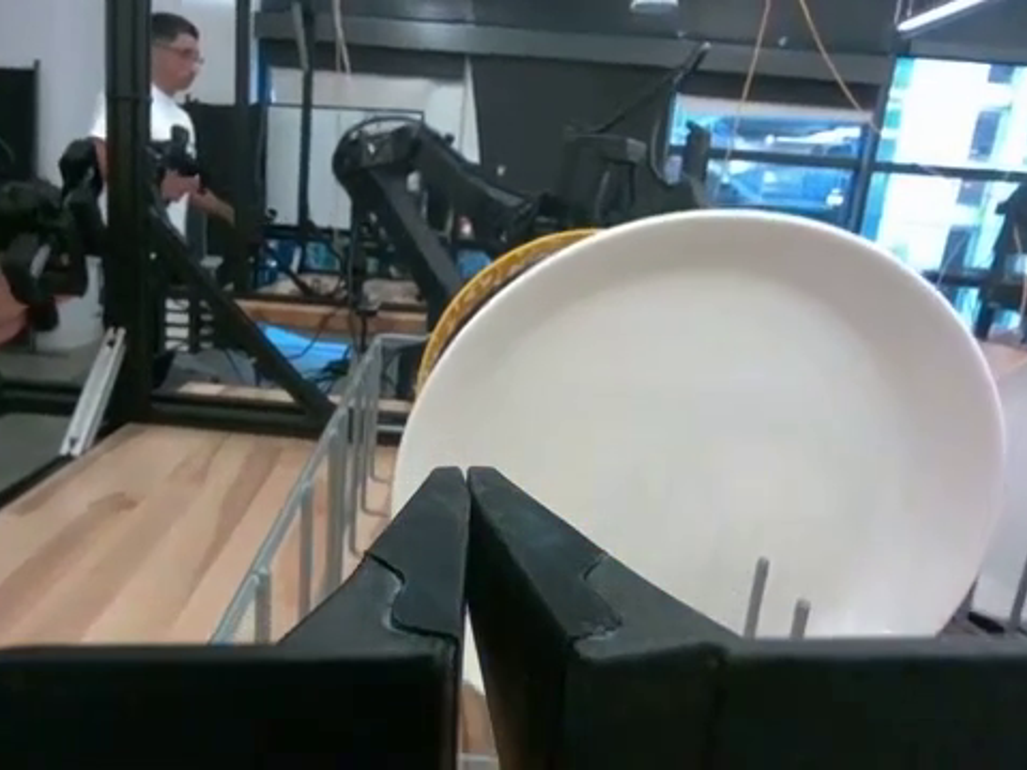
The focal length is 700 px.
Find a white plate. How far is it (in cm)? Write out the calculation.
Location: (717, 381)
Endpoints: (476, 316), (997, 505)
Apparent span = sqrt((997 - 476)^2 + (505 - 316)^2) = 554 px
True span ≈ 20.2 cm
Distance = focal length * true span / apparent span = 700 * 20.2 / 554 = 25.5 cm
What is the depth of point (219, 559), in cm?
50.6
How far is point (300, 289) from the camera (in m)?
2.241
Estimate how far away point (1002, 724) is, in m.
0.036
